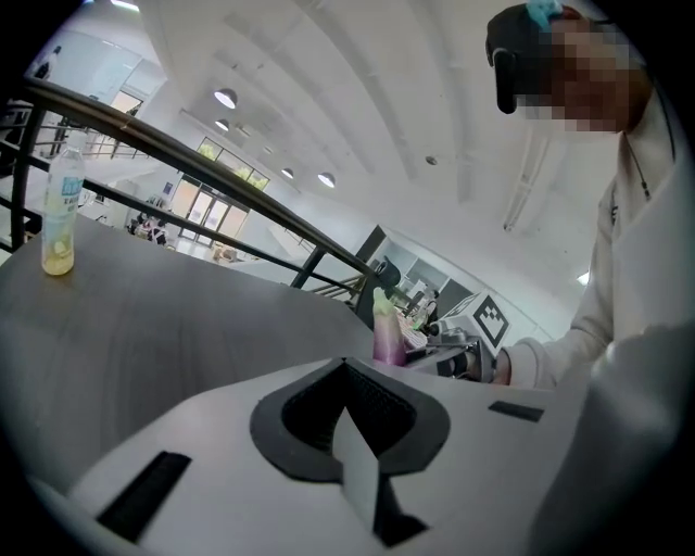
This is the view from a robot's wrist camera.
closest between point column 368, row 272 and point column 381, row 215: point column 368, row 272
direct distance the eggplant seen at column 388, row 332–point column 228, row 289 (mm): 431
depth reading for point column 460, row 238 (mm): 3300
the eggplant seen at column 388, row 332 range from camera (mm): 185
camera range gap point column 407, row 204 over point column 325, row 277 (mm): 3154
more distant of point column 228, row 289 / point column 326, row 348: point column 326, row 348
